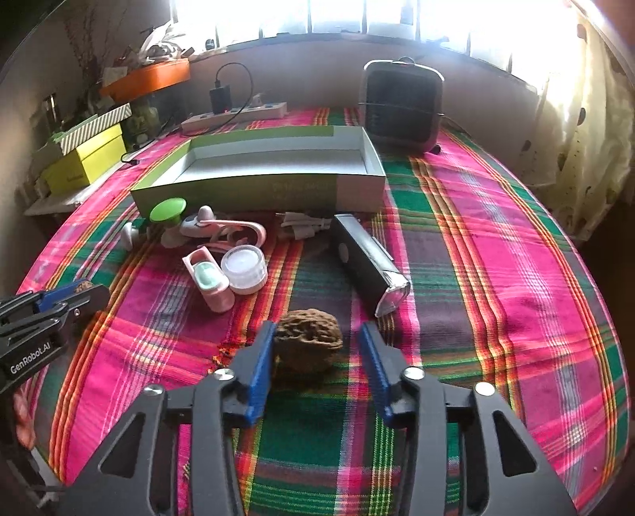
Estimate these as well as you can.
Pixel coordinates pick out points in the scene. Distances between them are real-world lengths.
the point at column 336, row 453 to the point at column 270, row 96 straight line: 72.3 centimeters
direct distance the point at column 413, row 100–the point at column 328, row 340: 31.4 centimeters
the point at column 413, row 100 observed depth: 24.8 centimeters
point-to-point distance the point at column 403, row 395–the point at column 197, row 330: 11.5 centimeters
